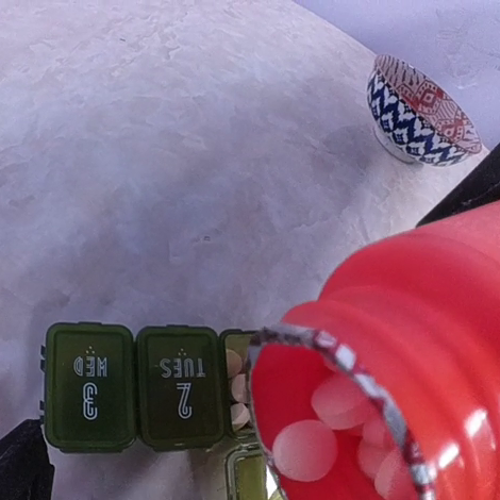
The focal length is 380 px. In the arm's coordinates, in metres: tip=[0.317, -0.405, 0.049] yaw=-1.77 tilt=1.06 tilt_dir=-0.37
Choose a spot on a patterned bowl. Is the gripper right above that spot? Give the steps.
Patterned bowl: at (420, 125)
Where the gripper would land: (205, 441)
Offset right in the picture ~ 0.159 m
Offset up in the picture ~ 0.189 m
Picture right, in the arm's axes = (cos(yaw), sin(yaw)) = (cos(-1.77), sin(-1.77)) = (-0.198, -0.980)
Picture up, in the arm's axes = (-sin(yaw), cos(yaw)) = (0.980, -0.198)
Move = offset right * picture right + offset up * picture up = 0.159 * (-0.198, -0.980) + 0.189 * (0.980, -0.198) = (0.154, -0.193) m
Target = tip + move = (0.317, -0.405) + (0.154, -0.193) = (0.471, -0.598) m
Length of the move = sqrt(0.154**2 + (-0.193)**2) = 0.247 m
Lined up (within 0.02 m)? 0.247 >= 0.02, so no
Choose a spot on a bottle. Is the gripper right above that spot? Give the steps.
Bottle: at (432, 307)
Where the gripper would land: (205, 441)
Offset right in the picture ~ 0.002 m
Offset up in the picture ~ 0.005 m
Picture right, in the arm's axes = (cos(yaw), sin(yaw)) = (cos(-1.77), sin(-1.77)) = (-0.198, -0.980)
Picture up, in the arm's axes = (-sin(yaw), cos(yaw)) = (0.980, -0.198)
Move = offset right * picture right + offset up * picture up = 0.002 * (-0.198, -0.980) + 0.005 * (0.980, -0.198) = (0.005, -0.003) m
Target = tip + move = (0.317, -0.405) + (0.005, -0.003) = (0.322, -0.408) m
Length of the move = sqrt(0.005**2 + (-0.003)**2) = 0.006 m
Lined up (within 0.02 m)? 0.006 < 0.02, so yes
